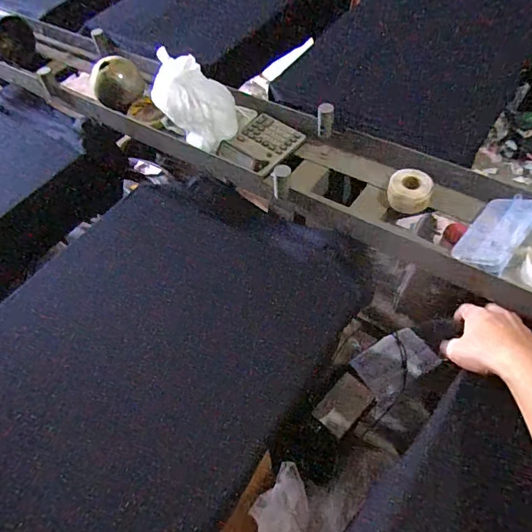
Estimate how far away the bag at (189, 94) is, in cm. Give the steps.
Edges: (157, 50), (233, 137)
Real span ≈ 20.1 cm
Apparent span = √((233 - 157)² + (137 - 50)²) = 116 px
Focal length ≈ 430 px
Depth = focal length × real span / apparent span = 430 × 20.1 / 116 = 74.5 cm
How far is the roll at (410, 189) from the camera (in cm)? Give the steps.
Edges: (386, 191), (432, 191)
Real span ≈ 7.2 cm
Apparent span = 432 - 386 = 46 px
Depth = focal length × real span / apparent span = 430 × 7.2 / 46 = 67.3 cm
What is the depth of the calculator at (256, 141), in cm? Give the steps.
Edges: (217, 154), (306, 137)
Real span ≈ 15.6 cm
Apparent span = √((306 - 217)² + (154 - 137)²) = 91 px
Depth = focal length × real span / apparent span = 430 × 15.6 / 91 = 73.7 cm
